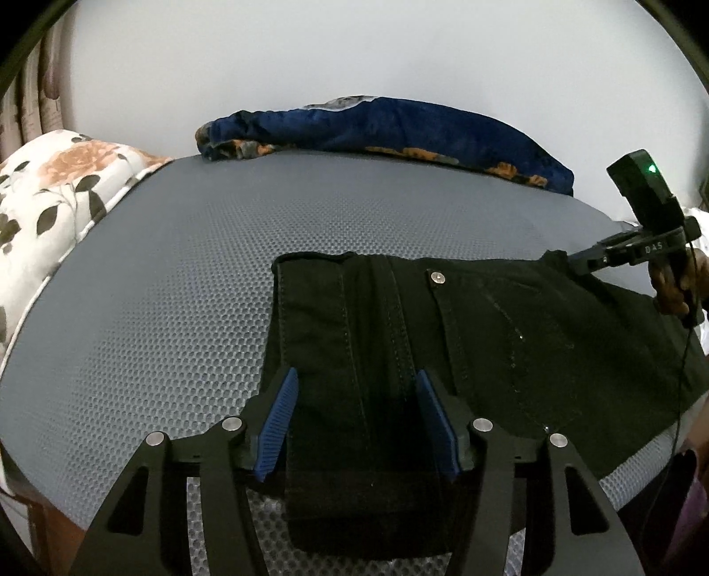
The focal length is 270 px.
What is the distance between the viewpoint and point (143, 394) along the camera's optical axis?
0.131 meters

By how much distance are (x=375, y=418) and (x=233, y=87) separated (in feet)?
2.060

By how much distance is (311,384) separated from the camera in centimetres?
12.3

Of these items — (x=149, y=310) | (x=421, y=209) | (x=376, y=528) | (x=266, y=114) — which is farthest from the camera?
(x=266, y=114)

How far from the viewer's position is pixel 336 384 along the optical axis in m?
0.125

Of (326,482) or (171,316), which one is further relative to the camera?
(171,316)

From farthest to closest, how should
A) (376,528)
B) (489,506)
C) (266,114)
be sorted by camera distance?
1. (266,114)
2. (376,528)
3. (489,506)

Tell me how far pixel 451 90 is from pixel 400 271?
511 millimetres

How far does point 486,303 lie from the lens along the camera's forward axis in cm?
18.1

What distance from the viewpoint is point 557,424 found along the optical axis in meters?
0.126

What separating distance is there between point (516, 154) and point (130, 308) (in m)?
0.657

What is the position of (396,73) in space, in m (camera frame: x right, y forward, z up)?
(0.081, 0.403, 0.450)

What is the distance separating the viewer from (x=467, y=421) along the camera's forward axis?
78 millimetres

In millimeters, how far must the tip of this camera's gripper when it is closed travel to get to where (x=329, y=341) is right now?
21

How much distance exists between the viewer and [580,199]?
555 mm

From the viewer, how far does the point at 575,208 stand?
0.465 metres

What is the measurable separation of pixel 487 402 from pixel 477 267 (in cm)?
11.8

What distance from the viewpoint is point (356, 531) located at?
8.4 cm

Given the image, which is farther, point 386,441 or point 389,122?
point 389,122

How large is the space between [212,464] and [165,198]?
0.403m

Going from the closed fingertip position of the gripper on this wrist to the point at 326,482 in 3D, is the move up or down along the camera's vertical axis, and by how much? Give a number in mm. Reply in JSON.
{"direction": "down", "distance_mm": 41}

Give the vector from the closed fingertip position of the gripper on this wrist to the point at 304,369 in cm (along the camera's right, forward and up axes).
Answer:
(-2.5, -0.4, 0.1)

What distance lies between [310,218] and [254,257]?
3.26 inches

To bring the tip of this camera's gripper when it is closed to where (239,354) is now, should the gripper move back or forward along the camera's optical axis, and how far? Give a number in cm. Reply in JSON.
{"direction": "forward", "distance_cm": 3.4}

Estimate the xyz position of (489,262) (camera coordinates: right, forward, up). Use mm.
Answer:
(121, 226, 33)

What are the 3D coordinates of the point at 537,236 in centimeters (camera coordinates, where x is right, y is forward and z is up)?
(26.0, 32.4, 8.9)

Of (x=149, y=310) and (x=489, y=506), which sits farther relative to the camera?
(x=149, y=310)
